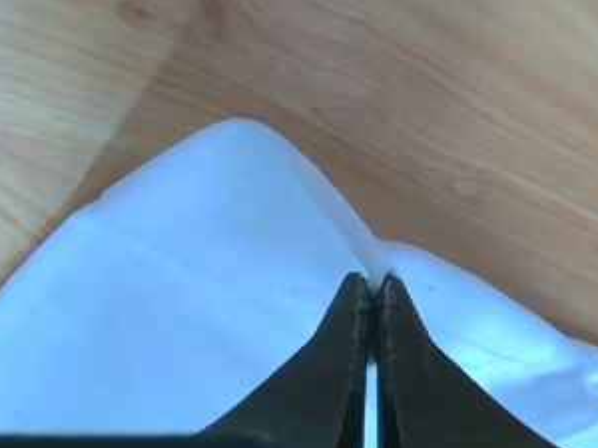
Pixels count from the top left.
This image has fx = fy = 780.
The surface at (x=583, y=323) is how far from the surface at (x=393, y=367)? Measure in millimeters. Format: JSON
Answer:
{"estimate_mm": 217}
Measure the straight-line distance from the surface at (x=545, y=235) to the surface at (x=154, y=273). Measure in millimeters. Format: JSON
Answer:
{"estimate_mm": 134}
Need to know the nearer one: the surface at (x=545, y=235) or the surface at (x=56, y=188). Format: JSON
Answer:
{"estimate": "surface at (x=56, y=188)"}
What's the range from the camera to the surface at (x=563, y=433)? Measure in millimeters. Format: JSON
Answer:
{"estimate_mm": 300}
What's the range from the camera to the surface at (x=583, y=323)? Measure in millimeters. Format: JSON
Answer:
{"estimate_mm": 290}
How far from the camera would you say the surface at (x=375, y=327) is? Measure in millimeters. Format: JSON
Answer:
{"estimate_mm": 121}
